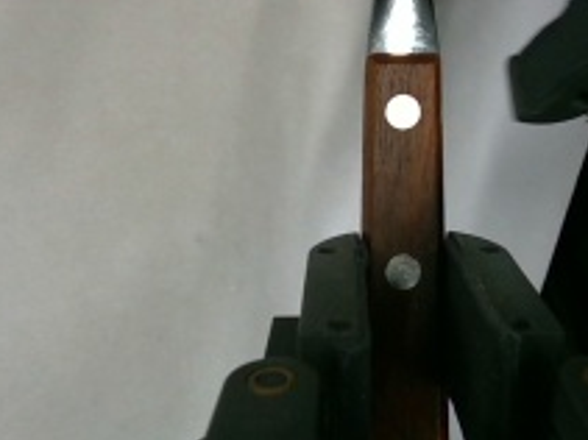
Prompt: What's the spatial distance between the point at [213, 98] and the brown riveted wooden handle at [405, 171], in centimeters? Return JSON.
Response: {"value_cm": 7.9}

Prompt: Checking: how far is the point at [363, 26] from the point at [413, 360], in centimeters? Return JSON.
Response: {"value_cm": 9.8}

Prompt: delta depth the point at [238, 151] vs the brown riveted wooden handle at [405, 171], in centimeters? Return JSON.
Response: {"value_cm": 6.7}

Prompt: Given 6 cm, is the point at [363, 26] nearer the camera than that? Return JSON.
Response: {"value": false}

